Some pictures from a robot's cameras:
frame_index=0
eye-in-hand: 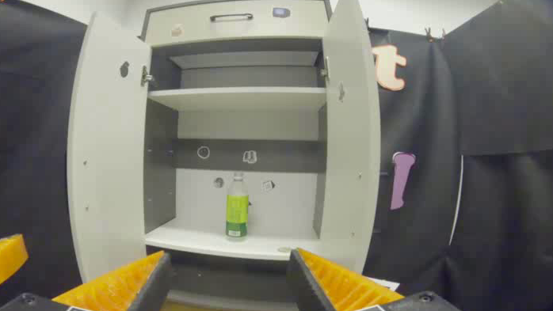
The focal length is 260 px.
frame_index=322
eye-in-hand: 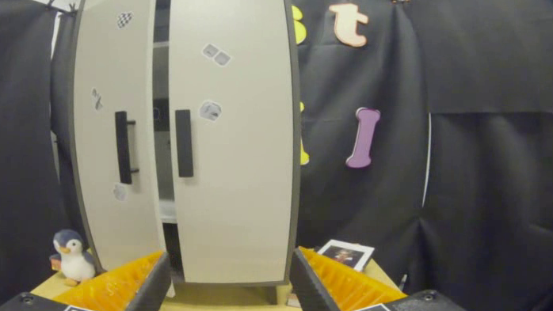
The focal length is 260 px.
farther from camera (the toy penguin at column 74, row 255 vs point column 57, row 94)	Point column 57, row 94
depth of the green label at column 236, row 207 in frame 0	68 cm
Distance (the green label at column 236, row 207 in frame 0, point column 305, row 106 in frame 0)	40 cm
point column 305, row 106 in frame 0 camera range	77 cm
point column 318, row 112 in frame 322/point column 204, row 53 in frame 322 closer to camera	Point column 204, row 53 in frame 322
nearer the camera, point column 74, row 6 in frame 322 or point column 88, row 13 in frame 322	Point column 88, row 13 in frame 322
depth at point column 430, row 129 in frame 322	107 cm
